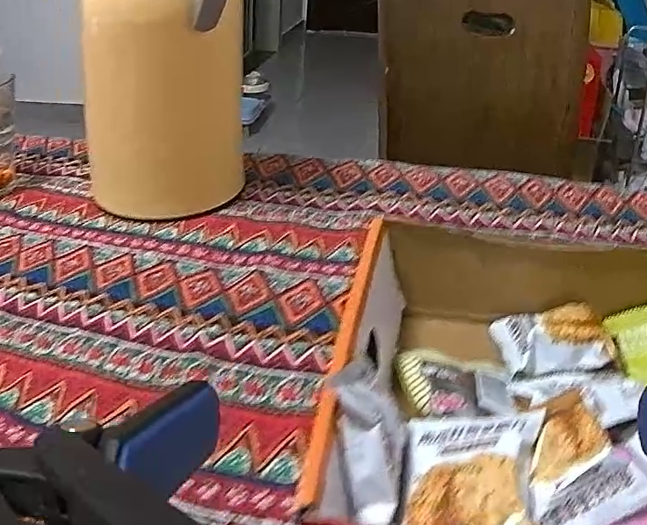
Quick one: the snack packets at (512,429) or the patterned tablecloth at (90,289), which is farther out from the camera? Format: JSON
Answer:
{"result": "patterned tablecloth"}
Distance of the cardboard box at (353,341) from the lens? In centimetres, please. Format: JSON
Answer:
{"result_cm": 30.3}
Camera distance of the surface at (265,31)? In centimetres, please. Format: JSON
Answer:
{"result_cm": 388.4}
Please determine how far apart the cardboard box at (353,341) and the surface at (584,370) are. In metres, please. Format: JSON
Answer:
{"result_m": 0.148}
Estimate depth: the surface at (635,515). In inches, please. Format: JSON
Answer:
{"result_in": 9.8}
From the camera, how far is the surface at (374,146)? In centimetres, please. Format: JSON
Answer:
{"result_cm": 274.7}
